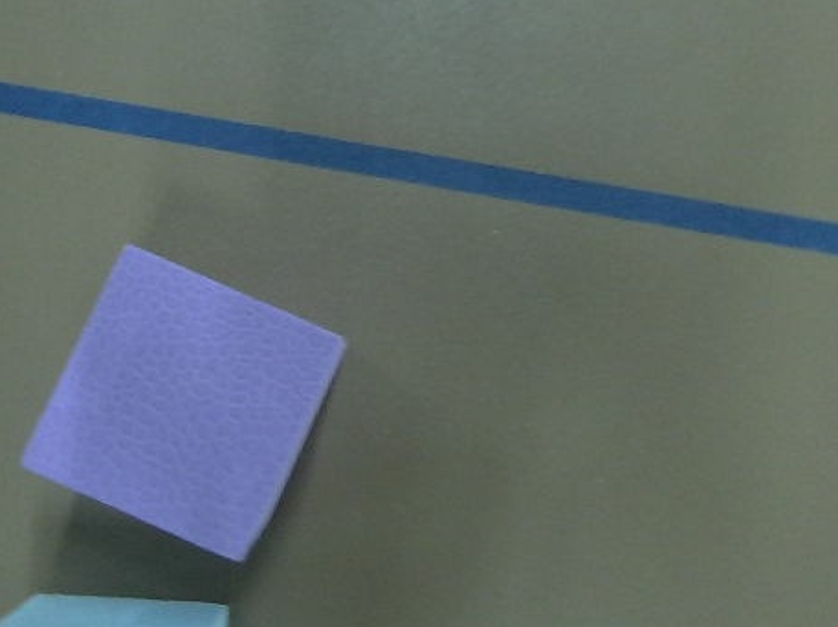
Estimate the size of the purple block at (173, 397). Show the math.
Actual span ≈ 6.4 cm
Edges: (73, 353), (298, 453)
Span in pixels = √((298 - 73)² + (453 - 353)²) = 246 px
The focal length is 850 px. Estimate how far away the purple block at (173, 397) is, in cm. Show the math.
Distance from the camera = focal length × actual span / span in pixels = 850 × 6.4 / 246 = 22.1 cm
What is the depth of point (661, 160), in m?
0.29
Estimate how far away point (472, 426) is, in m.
0.28
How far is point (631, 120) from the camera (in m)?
0.29
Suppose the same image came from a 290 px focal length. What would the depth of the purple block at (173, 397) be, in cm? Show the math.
Distance from the camera = focal length × actual span / span in pixels = 290 × 6.4 / 246 = 7.5 cm
